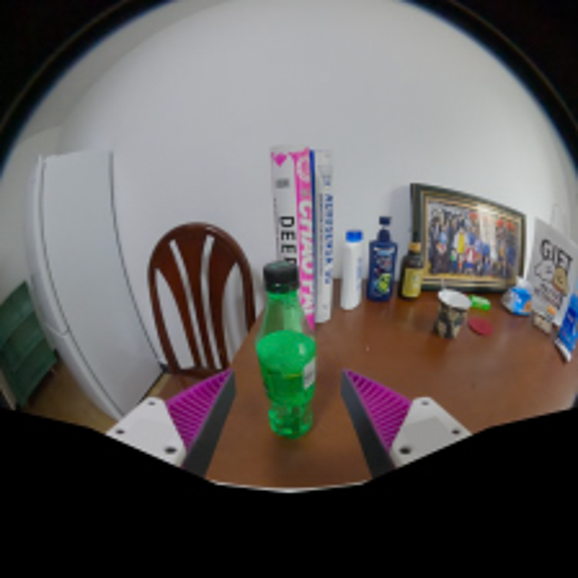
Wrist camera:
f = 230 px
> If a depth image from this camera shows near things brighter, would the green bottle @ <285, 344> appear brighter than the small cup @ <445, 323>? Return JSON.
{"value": "yes"}
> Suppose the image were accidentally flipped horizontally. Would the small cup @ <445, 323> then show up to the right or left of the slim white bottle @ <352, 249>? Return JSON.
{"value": "left"}
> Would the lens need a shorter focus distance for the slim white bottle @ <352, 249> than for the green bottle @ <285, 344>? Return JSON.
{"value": "no"}
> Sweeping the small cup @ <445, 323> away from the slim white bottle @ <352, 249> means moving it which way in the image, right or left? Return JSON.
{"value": "right"}
